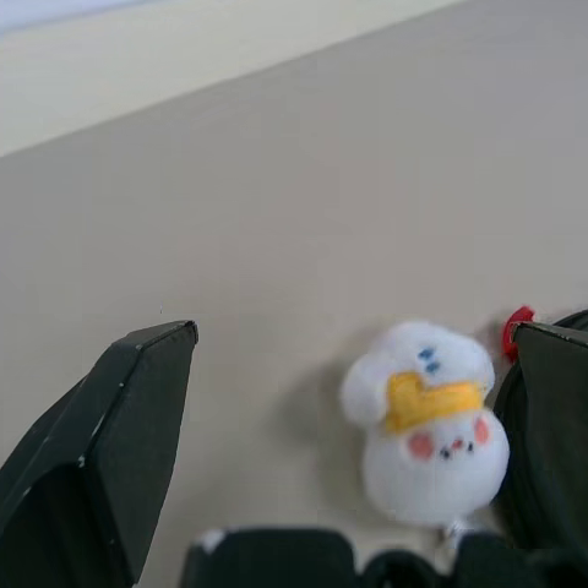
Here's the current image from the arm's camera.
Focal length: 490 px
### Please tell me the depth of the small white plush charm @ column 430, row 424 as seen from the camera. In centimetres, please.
16.6 cm

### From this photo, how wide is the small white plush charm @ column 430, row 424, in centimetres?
4.7 cm

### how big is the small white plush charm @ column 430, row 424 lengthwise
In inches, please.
3.1 in

